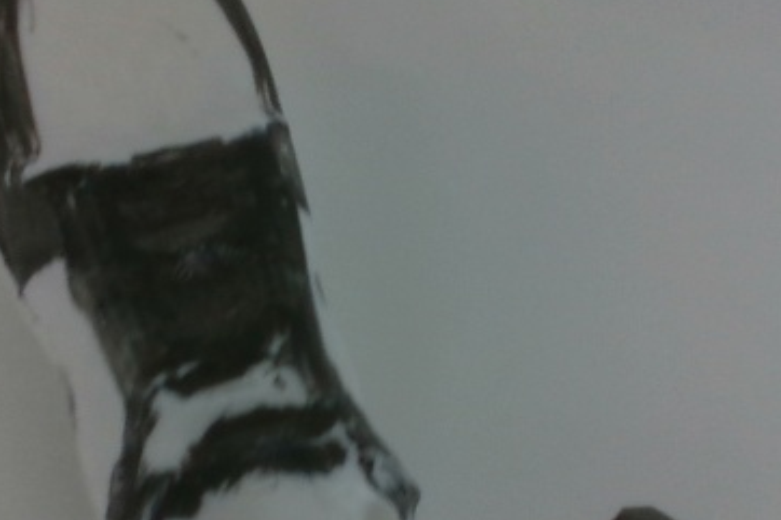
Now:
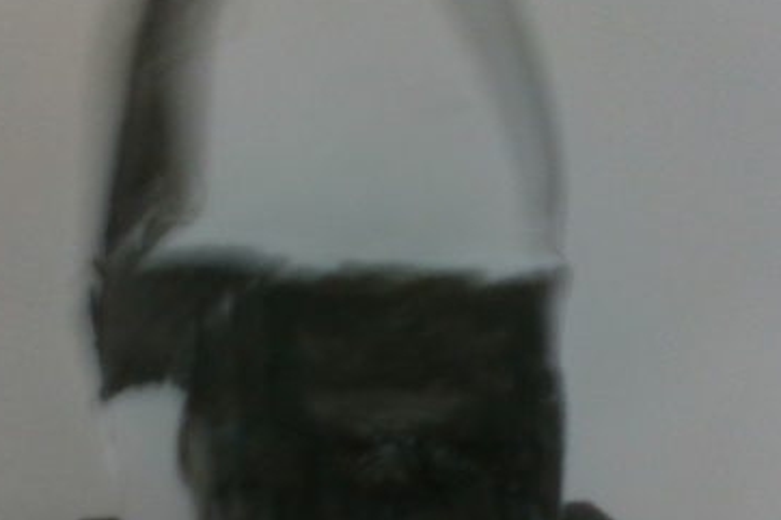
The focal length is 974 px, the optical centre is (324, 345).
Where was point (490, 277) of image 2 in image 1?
[225, 140]
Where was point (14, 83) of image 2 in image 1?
out of view
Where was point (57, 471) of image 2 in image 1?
out of view
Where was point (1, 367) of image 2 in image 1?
out of view
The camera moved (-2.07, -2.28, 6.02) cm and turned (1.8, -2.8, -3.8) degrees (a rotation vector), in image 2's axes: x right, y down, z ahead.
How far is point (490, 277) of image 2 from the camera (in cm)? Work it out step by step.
Same point in image 1: (225, 140)
Lens distortion: small
Without the rotation = (225, 140) rotated by (-1.8, 2.8, 3.8) degrees = (286, 168)
Shift in x = 286 - 490 = -204 px
Pixels from centre = 286 - 324 = -38 px
Depth = (focal length * move right - pixels from centre * move ahead) / shift = (974 * (-2.07) - (-38) * 6.02) / (-204) = (-2016.18 - (-228.76)) / (-204) = -1787.42 / (-204) = 8.8 cm
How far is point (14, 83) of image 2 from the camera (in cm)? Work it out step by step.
Same point in image 1: out of view, so can't triangulate
Depth: about 12.6 cm
